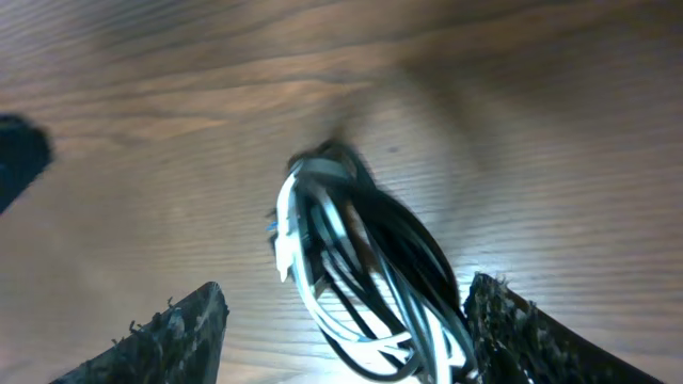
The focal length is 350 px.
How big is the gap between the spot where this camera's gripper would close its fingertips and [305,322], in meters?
0.153

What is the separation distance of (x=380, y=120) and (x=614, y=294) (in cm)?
15.1

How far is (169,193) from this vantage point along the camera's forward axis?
25.7 centimetres

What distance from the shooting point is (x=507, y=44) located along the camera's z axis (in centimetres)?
17.4

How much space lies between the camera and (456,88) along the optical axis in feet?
0.604

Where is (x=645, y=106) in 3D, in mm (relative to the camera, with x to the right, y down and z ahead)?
(143, -39, 159)

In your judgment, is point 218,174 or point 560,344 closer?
point 560,344

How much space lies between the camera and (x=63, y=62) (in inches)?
10.72

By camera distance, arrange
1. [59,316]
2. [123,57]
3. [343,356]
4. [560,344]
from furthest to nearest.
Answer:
[59,316] > [123,57] > [343,356] > [560,344]

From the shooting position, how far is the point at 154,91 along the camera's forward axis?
248 millimetres

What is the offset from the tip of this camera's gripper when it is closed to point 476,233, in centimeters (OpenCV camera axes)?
(7.7, -1.1, 9.7)

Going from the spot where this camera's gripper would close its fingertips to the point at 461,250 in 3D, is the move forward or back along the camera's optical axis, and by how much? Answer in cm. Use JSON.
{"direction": "forward", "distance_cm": 10.1}

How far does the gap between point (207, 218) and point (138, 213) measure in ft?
0.218

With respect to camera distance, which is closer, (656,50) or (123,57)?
(656,50)

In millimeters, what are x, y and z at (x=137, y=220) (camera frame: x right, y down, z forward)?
(-158, 24, 271)

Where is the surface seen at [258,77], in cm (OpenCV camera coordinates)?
(-5.1, -7.2, 22.0)

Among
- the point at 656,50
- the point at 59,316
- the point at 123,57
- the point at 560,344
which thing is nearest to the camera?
the point at 560,344

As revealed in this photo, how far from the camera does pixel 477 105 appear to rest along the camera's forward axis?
7.16 inches

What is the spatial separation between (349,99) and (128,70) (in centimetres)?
17.2

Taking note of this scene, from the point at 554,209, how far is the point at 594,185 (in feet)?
0.070

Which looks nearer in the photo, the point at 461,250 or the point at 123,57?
the point at 461,250

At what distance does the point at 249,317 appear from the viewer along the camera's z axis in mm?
250

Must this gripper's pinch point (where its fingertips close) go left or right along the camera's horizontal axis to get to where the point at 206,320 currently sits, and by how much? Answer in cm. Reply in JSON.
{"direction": "left", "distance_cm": 3.4}

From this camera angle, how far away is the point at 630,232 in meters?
0.168

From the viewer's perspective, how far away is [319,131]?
212mm

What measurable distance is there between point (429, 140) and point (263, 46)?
0.118 meters

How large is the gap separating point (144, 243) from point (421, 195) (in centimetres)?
21.7
